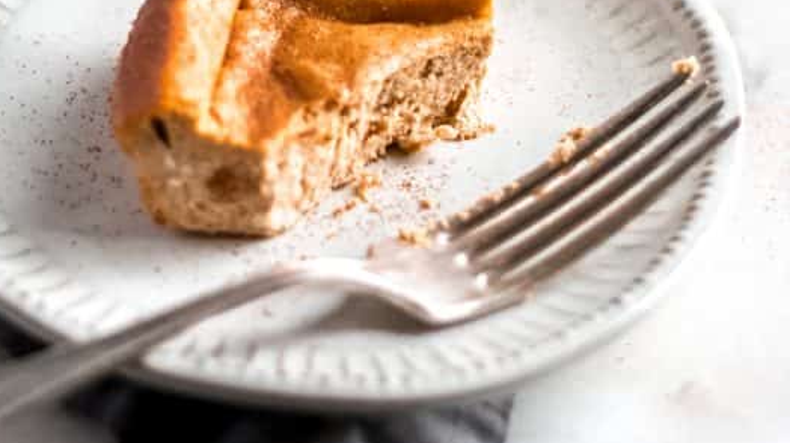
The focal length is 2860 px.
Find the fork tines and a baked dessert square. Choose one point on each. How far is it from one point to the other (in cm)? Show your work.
Fork tines: pixel (588, 184), depth ~ 50.1 cm
Baked dessert square: pixel (296, 58), depth ~ 50.8 cm
Gap across the image ~ 5.6 cm
Depth gap = 50.8 - 50.1 = 0.7 cm
Total distance = sqrt(gap across the image**2 + depth gap**2) = sqrt(5.6**2 + 0.7**2) = 5.6 cm
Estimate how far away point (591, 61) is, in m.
0.54
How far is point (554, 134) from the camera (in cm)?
52.1
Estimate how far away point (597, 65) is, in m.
0.54
